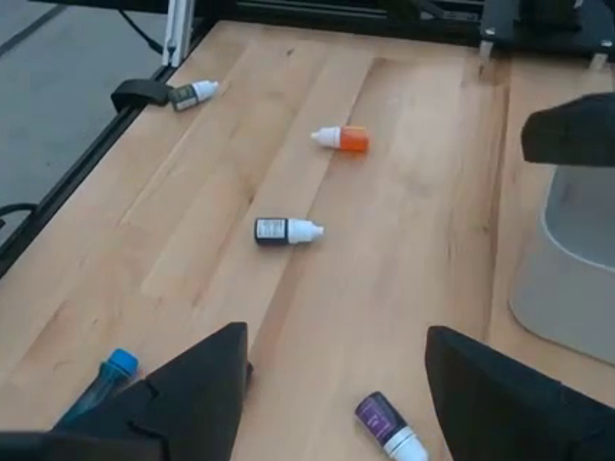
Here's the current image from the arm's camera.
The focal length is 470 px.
**Question:** How far sideways, vertically and forward or back is the small purple-labelled vial seen at [381, 418] from the tool tip?
**Answer:** To bring the fingertips to the small purple-labelled vial seen at [381, 418], the gripper must move 3 cm right, 11 cm down and 10 cm forward.

**Question:** Along the line the hand is pointing, how far ahead of the fingertips does the white cap seen at [303, 230] lie?
**Answer:** The axial distance from the jaws to the white cap seen at [303, 230] is 22 cm.

**Question:** So is the white cap seen at [303, 230] left of the fingers, or right of them?
**Answer:** In the photo, the white cap seen at [303, 230] is found to the left of the gripper.

